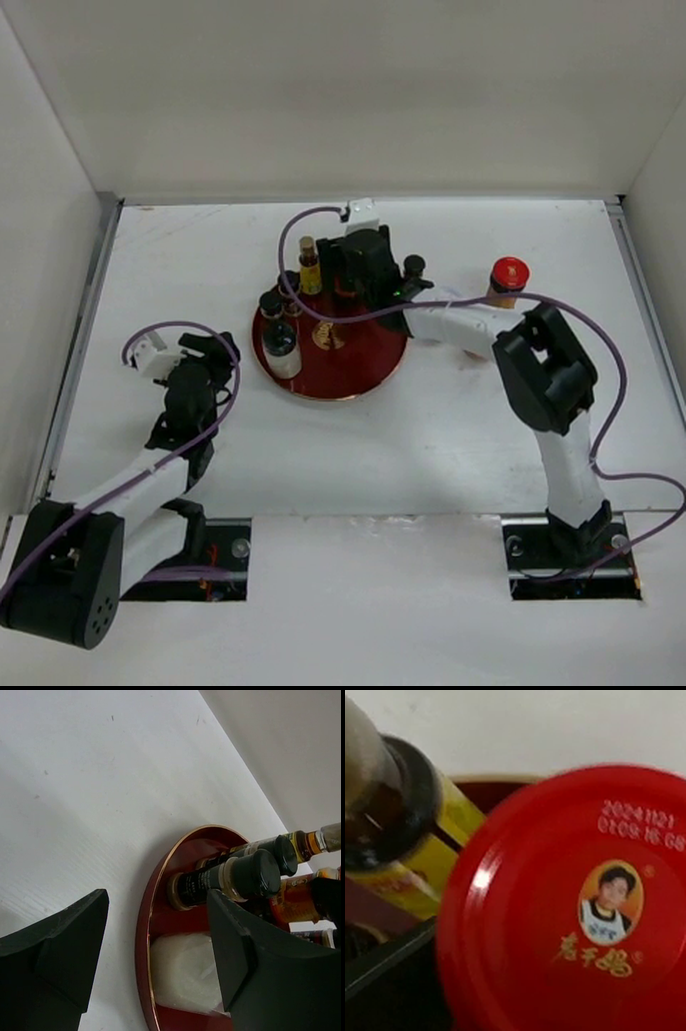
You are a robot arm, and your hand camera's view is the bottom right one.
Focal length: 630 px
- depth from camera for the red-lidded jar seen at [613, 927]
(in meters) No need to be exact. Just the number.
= 0.11
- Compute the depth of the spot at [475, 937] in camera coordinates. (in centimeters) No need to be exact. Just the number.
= 12
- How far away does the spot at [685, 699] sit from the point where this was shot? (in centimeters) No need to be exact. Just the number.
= 27
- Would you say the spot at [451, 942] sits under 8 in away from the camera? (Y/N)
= Y.
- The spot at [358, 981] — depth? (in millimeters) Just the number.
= 107
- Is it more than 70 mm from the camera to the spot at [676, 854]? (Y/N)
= Y.
